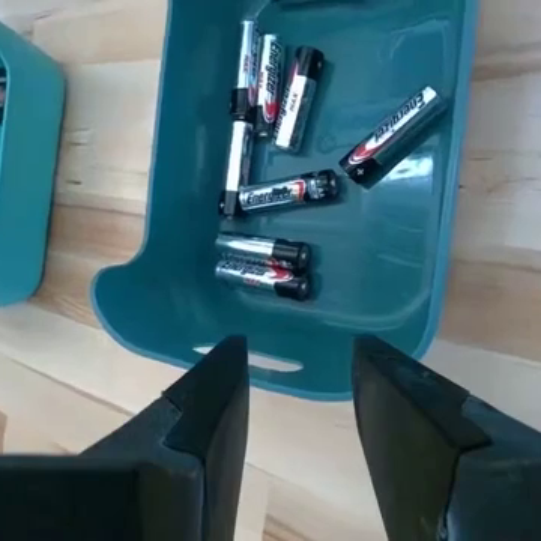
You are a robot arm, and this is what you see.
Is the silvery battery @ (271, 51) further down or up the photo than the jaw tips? up
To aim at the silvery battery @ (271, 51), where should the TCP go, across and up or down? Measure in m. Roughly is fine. 0.00 m left and 0.08 m up
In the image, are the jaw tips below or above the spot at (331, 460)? above
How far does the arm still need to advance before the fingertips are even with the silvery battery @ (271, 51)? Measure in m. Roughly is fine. 0.17 m
